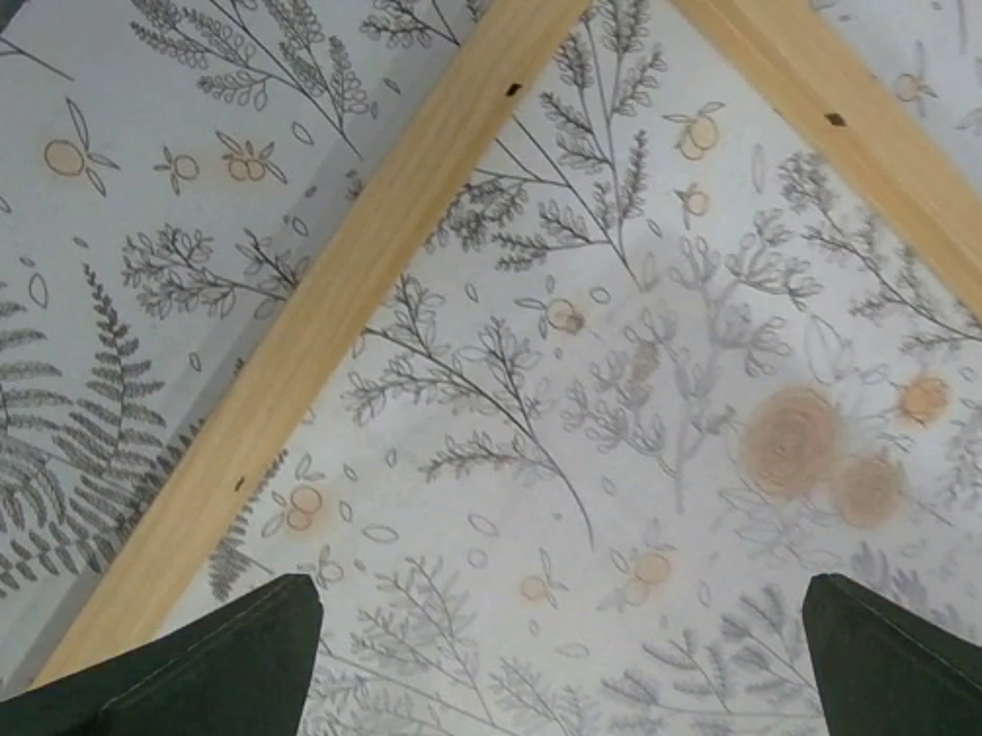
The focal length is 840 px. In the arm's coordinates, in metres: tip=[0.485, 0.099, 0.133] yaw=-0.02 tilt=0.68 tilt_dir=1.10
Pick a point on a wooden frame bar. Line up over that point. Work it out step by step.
Wooden frame bar: pixel (961, 248)
Going straight down, the gripper lands at: (442, 440)
Offset right in the image ≈ 0.180 m
Offset up in the image ≈ 0.058 m
Image right, in the arm's axes = (cos(yaw), sin(yaw)) = (cos(-0.02), sin(-0.02)) = (1.000, -0.020)
Image up, in the arm's axes = (-sin(yaw), cos(yaw)) = (0.020, 1.000)
Move = offset right × image right + offset up × image up = 0.180 × (1.000, -0.020) + 0.058 × (0.020, 1.000) = (0.181, 0.054) m
Goal = tip + move = (0.485, 0.099) + (0.181, 0.054) = (0.666, 0.153) m
Distance to move = √(0.181² + 0.054²) = 0.189 m
Lined up already (within 0.02 m)? 0.189 ≥ 0.02, so no
